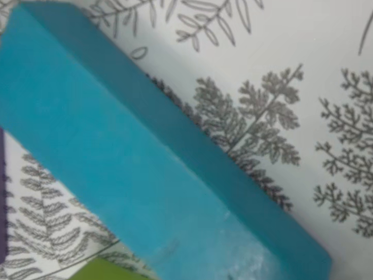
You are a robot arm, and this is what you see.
Q1. Could you work out the distance between point <179, 59> and point <108, 23> (meters)?
A1. Roughly 0.020 m

Q2. Tell me how far into the scene the teal rectangular block at pixel <144, 173> sits, measured from the camera. Use meters.
A2. Roughly 0.086 m

Q3. Is point <179, 59> out past 0.04 m from the camera? Return a boolean.
A3. True

Q4. Compute the depth of point <223, 231> in camera coordinates. Use meters.
A4. Roughly 0.080 m

Q5. From point <195, 87>, how far is the teal rectangular block at pixel <144, 173> (meters)?
A5. Roughly 0.023 m

Q6. i need the depth for point <108, 23>
Use meters.
A6. Roughly 0.097 m

Q7. i need the depth for point <215, 175>
Use meters.
A7. Roughly 0.083 m

